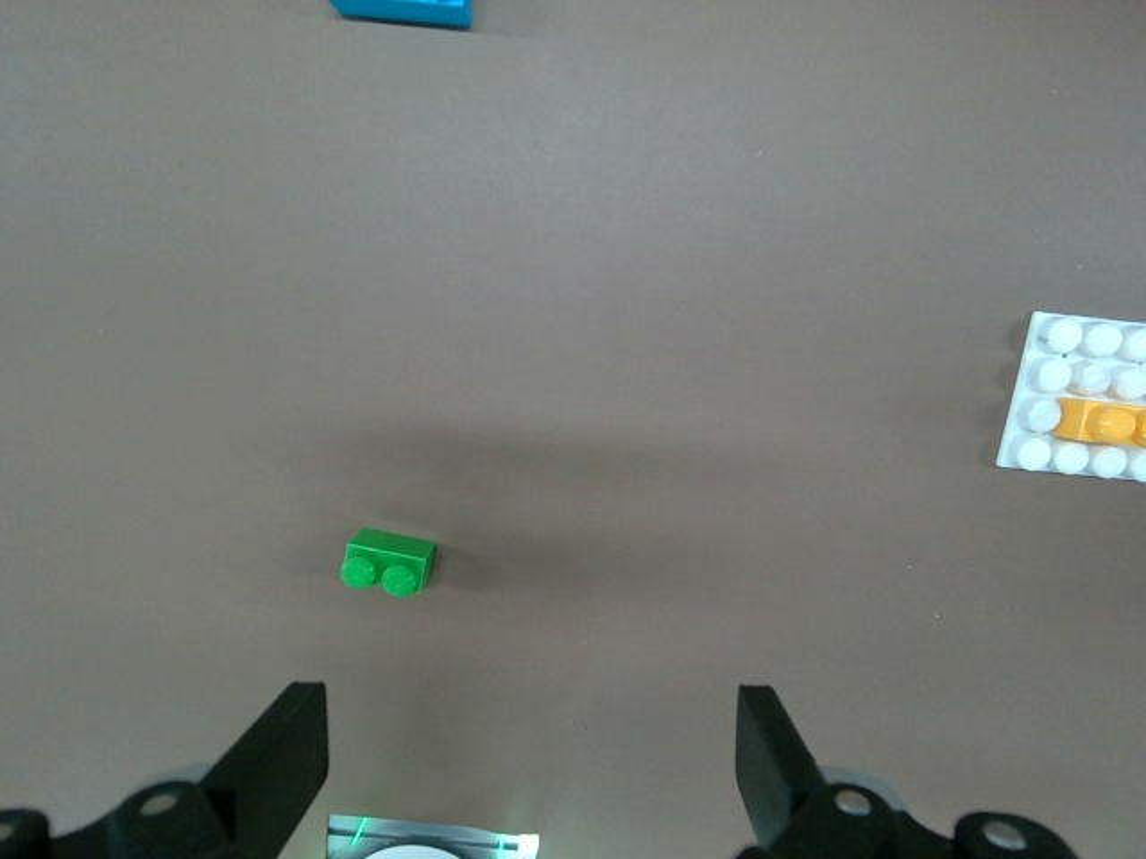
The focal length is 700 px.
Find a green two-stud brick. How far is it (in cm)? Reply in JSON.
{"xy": [387, 562], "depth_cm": 54.3}
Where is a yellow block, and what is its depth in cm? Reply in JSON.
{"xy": [1098, 421], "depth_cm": 54.8}
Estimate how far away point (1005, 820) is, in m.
0.100
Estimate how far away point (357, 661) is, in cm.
60.8
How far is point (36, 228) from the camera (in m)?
0.519
